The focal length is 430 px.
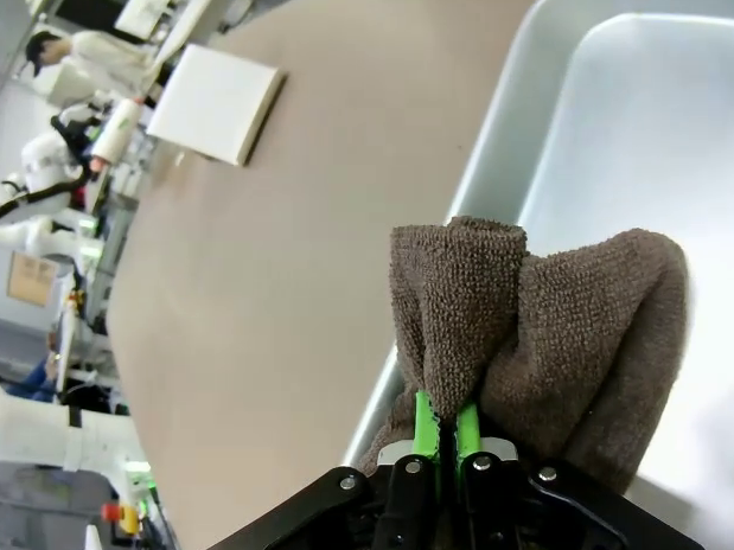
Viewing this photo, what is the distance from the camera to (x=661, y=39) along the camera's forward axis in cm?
13.8

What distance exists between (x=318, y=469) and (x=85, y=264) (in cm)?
204.9

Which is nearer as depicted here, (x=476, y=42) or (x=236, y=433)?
(x=476, y=42)

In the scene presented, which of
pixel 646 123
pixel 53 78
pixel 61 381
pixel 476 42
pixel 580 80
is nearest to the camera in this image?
pixel 646 123

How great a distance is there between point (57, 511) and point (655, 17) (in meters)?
4.08

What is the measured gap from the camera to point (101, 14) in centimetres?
380.3

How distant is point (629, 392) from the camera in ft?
0.36

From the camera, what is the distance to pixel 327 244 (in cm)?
26.4

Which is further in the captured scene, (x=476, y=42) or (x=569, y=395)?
(x=476, y=42)

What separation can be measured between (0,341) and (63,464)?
4.74 meters

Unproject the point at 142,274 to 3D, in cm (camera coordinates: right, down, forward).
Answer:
(-32.8, -0.3, 57.7)

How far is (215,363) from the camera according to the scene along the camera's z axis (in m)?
0.33

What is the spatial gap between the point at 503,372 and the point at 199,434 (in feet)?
0.96

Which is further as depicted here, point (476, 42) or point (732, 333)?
point (476, 42)

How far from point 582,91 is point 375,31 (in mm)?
195

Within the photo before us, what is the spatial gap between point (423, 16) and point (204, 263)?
29.6 cm

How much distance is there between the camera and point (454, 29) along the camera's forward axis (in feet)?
0.77

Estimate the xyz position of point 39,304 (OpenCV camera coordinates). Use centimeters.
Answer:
(-222.1, 17.6, 234.5)

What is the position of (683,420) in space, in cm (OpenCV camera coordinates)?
(10.1, 4.5, 10.5)

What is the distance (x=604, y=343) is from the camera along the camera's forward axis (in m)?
0.10

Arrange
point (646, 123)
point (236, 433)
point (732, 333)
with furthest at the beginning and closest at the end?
point (236, 433) > point (646, 123) > point (732, 333)

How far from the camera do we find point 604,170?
15.0 centimetres

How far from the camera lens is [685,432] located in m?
0.10
